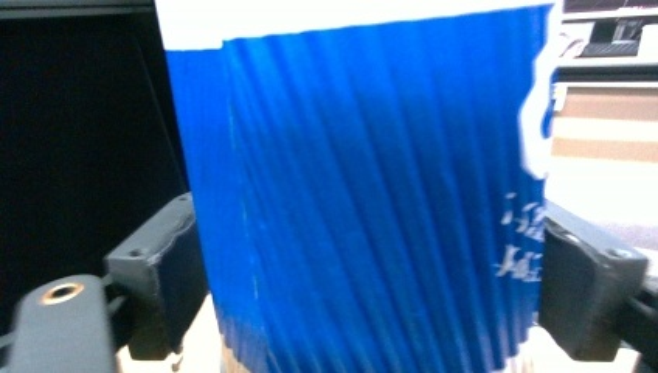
- Which is farther out, the point at (90, 213) or the point at (565, 34)?
- The point at (565, 34).
- Please estimate how far the point at (565, 34) lies from the point at (618, 118).
- 43.5 centimeters.
- The point at (604, 111) is how far from the camera?
- 111.2 centimeters.
